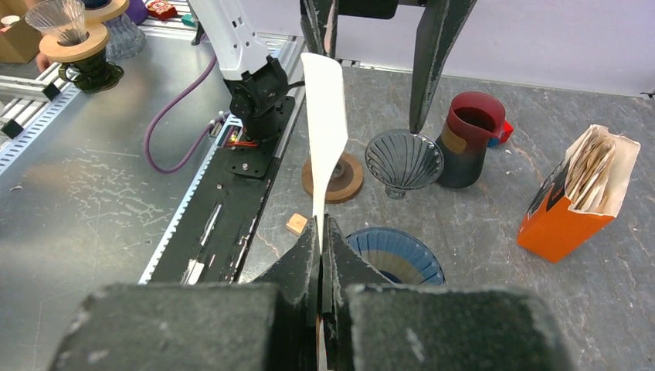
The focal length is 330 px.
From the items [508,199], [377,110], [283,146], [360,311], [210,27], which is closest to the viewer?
[360,311]

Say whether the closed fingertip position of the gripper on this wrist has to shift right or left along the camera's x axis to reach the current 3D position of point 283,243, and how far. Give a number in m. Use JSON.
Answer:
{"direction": "left", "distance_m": 0.061}

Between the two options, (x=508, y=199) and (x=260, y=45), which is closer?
(x=260, y=45)

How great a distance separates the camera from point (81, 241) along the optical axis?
1.631 ft

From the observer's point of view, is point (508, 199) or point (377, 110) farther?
point (377, 110)

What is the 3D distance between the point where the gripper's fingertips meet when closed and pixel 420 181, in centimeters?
36.1

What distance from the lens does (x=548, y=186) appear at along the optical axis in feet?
1.492

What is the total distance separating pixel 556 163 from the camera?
560mm

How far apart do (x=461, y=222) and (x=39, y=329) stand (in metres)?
0.594

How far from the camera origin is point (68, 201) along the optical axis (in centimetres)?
53.8

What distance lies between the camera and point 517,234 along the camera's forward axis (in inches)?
19.23

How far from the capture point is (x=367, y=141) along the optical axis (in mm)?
599

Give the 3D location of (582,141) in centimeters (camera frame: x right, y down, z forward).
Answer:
(32.4, -5.8, 41.8)

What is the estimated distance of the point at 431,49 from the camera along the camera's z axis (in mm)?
171

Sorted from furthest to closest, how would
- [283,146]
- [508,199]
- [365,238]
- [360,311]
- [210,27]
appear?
[283,146] > [508,199] > [210,27] > [365,238] > [360,311]

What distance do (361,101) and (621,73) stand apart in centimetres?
54.5

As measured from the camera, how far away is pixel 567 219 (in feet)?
1.276

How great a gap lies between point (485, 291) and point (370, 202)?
1.627 ft

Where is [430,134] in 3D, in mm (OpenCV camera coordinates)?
(189, -93, 602)

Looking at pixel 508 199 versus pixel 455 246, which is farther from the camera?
pixel 508 199

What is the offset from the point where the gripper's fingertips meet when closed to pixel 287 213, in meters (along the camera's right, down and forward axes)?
(-0.058, 0.025, 0.369)

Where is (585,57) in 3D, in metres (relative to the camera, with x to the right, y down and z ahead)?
(0.529, -0.263, 0.676)

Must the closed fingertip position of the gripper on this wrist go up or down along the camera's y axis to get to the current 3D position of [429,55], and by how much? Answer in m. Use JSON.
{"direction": "up", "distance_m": 0.085}

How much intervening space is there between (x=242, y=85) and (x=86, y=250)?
336 millimetres

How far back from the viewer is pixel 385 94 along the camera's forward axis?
66.7 centimetres

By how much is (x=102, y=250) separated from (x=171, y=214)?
107mm

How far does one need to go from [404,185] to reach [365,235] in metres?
0.251
